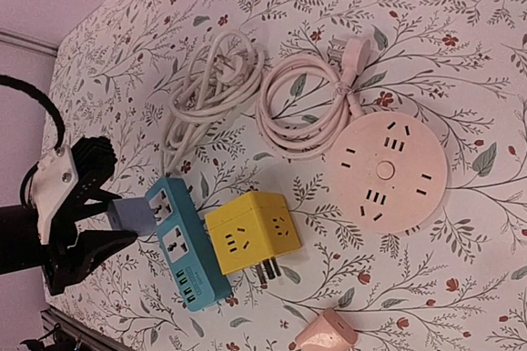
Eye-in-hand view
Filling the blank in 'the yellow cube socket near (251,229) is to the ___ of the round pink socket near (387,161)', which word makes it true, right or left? Left
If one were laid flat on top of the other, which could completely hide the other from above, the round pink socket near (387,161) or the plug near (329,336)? The round pink socket
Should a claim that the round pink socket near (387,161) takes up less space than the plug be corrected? Yes
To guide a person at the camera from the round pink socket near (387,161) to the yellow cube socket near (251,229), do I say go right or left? Left
